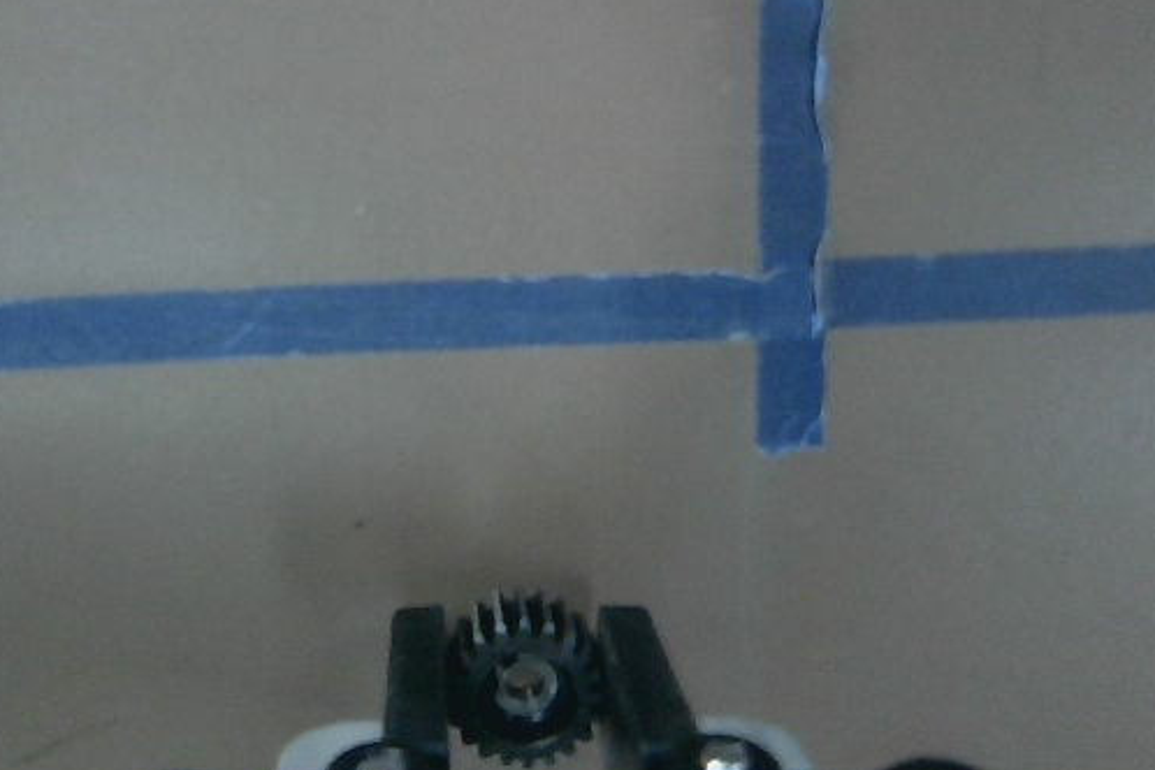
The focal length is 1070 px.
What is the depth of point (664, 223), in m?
0.169
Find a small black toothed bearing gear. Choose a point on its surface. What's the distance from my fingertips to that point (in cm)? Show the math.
Where the fingertips would meet: pixel (518, 674), depth ≈ 16.0 cm
Small black toothed bearing gear: pixel (525, 655), depth ≈ 14.6 cm
Forward = object depth - fingertip depth = 14.6 - 16.0 = -1.4 cm
Right of the fingertips ≈ 0.0 cm
Down from the fingertips ≈ -0.8 cm
Total distance = sqrt(forward^2 + right^2 + down^2) = sqrt((-1.4)^2 + 0.0^2 + (-0.8)^2) = 1.6 cm
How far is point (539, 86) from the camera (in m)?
0.165
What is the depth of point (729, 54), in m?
0.166
